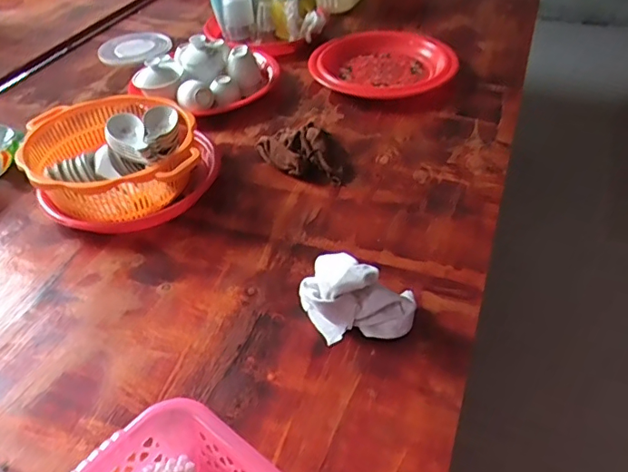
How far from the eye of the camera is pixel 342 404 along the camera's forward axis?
475 millimetres

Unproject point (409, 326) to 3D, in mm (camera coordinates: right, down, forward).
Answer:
(95, 90, 523)

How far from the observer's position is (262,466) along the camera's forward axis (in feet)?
1.203

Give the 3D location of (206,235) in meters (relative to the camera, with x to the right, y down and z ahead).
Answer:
(-0.133, -0.001, 0.648)

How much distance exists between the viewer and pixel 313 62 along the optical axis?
0.921m

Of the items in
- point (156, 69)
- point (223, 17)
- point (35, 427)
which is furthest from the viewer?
point (223, 17)

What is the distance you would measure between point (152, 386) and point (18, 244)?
0.945 ft

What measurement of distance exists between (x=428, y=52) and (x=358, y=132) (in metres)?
0.255

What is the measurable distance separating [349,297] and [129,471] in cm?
25.3

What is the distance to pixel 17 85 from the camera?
38.17 inches

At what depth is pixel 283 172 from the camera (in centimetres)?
73.0

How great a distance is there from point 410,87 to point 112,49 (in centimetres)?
61.9

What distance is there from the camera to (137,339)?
53.9 cm

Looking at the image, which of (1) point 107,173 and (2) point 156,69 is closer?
(1) point 107,173

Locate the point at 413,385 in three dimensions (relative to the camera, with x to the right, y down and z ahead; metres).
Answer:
(0.093, 0.140, 0.491)

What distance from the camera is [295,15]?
1007mm

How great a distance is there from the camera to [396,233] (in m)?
0.634

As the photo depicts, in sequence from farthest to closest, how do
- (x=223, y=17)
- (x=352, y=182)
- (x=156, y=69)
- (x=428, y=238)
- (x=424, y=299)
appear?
(x=223, y=17) → (x=156, y=69) → (x=352, y=182) → (x=428, y=238) → (x=424, y=299)

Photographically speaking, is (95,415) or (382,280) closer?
(95,415)

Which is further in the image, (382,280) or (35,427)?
(382,280)

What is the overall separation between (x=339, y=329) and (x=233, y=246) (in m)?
0.180

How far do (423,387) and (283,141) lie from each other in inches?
15.53

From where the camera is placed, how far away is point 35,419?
47.9 cm
